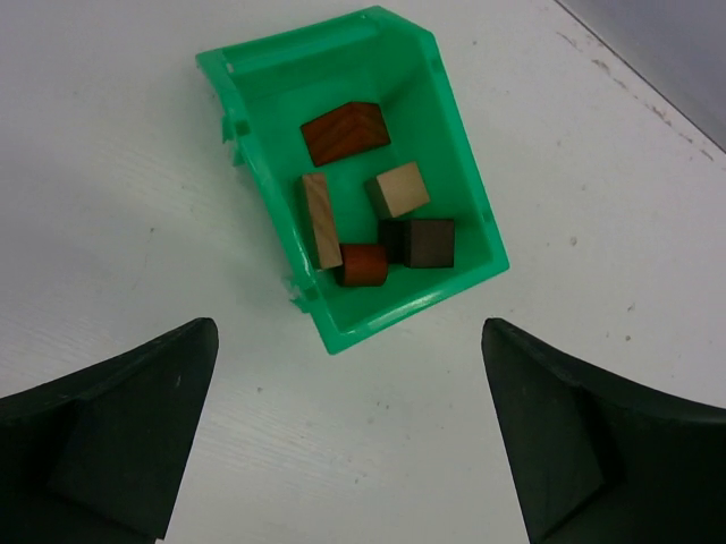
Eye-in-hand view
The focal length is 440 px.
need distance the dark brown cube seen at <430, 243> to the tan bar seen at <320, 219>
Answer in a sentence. In the real scene, the dark brown cube seen at <430, 243> and the tan bar seen at <320, 219> are separated by 70 mm, point to point.
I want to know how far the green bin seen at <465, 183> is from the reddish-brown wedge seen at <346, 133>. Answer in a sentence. The direct distance between the green bin seen at <465, 183> and the reddish-brown wedge seen at <346, 133> works out to 87 mm.
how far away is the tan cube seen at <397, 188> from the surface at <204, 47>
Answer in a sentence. The distance from the surface at <204, 47> to the tan cube seen at <397, 188> is 154 mm.
